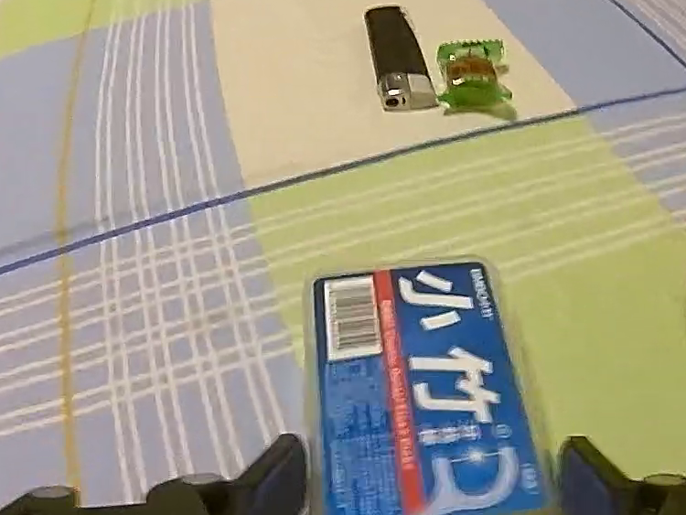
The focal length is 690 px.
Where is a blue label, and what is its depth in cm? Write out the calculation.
Pixel: (425, 427)
Edges: (320, 408), (517, 385)
Apparent size = sqrt((517 - 320)^2 + (408 - 385)^2) = 198 px
Physical size: about 4.4 cm
Depth = focal length * physical size / apparent size = 690 * 4.4 / 198 = 15.3 cm
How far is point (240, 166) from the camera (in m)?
0.263
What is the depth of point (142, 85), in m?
0.302
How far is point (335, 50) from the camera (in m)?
0.319
